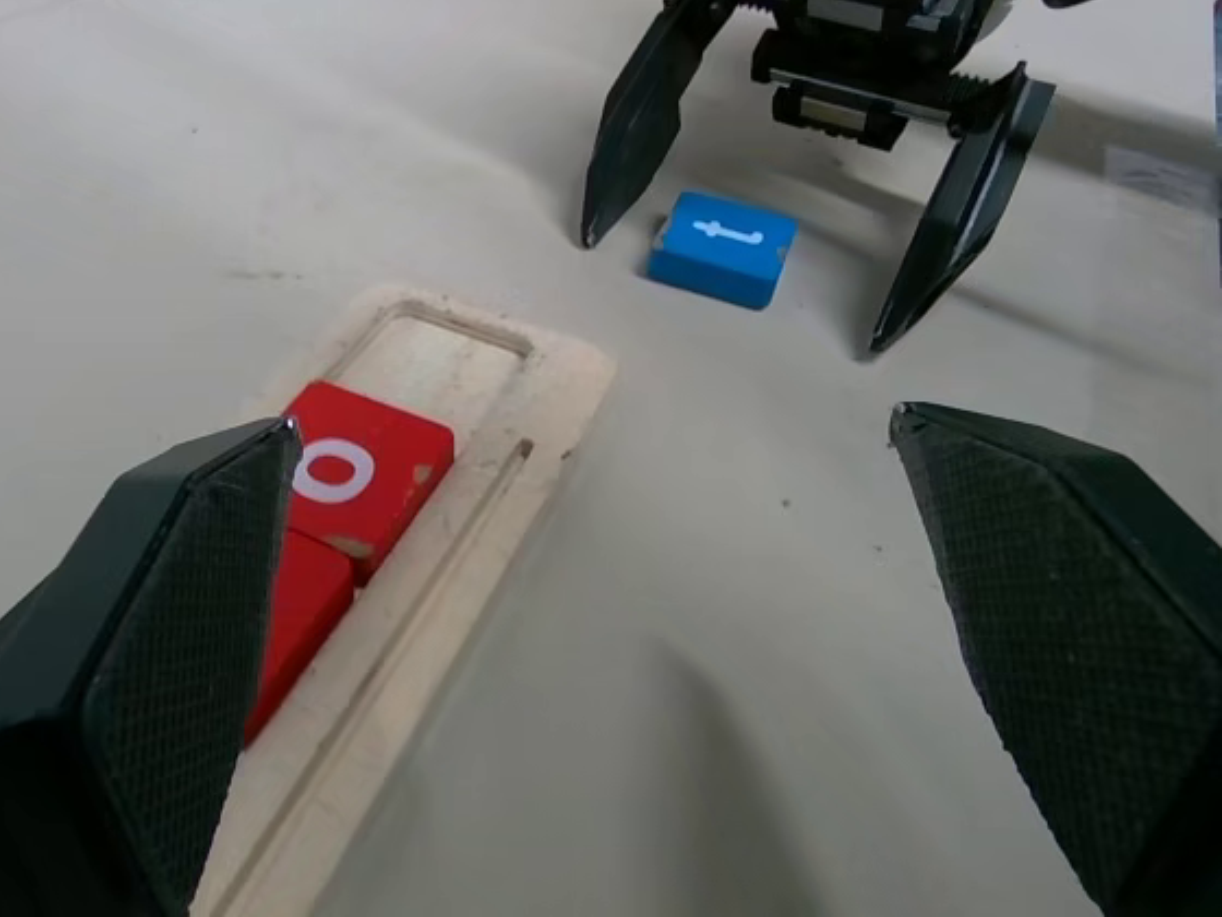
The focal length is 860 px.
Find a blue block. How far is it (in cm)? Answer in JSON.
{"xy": [721, 249], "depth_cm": 21.2}
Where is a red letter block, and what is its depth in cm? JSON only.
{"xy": [376, 459], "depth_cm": 15.6}
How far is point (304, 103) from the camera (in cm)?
27.3
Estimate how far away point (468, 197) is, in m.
0.241
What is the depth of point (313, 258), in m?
0.215
